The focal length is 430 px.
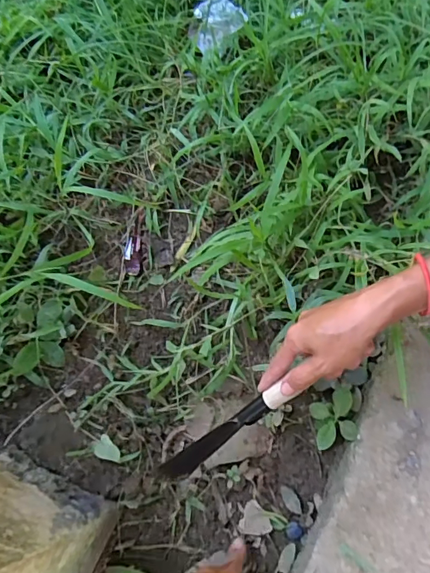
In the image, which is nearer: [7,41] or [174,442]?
[174,442]

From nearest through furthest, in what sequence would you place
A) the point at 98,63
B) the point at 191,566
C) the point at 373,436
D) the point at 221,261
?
the point at 373,436, the point at 221,261, the point at 191,566, the point at 98,63

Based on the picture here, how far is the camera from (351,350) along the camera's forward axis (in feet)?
1.247

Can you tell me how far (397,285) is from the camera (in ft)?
1.183

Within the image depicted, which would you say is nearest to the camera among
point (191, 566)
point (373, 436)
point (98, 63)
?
point (373, 436)

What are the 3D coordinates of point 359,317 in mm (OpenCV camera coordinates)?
(125, 25, 370)

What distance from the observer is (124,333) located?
0.631 meters

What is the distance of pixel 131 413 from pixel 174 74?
1.650 ft

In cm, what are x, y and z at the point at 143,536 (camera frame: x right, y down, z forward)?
(-8.4, 30.2, 60.3)

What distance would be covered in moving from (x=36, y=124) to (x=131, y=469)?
0.504 meters

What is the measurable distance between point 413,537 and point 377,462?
70mm

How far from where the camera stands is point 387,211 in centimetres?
60.6

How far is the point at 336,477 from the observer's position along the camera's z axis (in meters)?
0.489

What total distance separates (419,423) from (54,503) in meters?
0.387

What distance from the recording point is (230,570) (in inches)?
19.20

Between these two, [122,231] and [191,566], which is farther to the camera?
[122,231]

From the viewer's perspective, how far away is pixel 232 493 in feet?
1.947

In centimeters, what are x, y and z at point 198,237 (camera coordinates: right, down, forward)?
(-2.2, -7.6, 64.4)

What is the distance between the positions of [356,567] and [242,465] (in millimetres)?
174

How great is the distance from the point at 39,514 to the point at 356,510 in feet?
1.001

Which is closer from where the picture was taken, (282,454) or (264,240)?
(264,240)

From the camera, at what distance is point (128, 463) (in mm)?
605

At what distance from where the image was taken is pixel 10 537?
39.7 centimetres
